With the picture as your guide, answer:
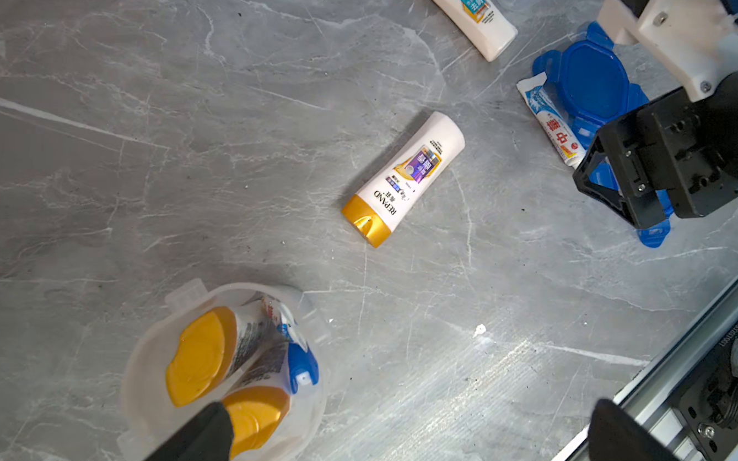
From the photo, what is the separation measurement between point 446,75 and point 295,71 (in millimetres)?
138

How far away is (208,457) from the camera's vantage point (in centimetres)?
9.0

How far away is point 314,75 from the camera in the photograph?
1.078ft

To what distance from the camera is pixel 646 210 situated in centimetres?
21.3

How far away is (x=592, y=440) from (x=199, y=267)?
0.929 ft

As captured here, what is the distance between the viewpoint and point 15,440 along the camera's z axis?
0.931 ft

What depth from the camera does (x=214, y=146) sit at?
0.315 metres

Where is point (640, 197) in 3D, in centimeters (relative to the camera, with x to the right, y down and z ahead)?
(16.9, -1.9, 21.2)

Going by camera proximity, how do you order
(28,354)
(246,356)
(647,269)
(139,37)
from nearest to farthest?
1. (246,356)
2. (28,354)
3. (139,37)
4. (647,269)

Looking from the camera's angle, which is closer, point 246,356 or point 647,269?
point 246,356

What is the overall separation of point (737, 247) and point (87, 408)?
0.599 m

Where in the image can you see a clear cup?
(221, 390)

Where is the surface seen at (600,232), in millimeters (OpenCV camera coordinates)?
(227, 2, 339)

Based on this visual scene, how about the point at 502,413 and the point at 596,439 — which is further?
the point at 502,413

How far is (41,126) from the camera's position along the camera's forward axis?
12.01 inches

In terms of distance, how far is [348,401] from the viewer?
0.304 meters

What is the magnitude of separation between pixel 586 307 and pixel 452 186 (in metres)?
0.166

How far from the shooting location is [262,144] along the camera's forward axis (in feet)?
1.044
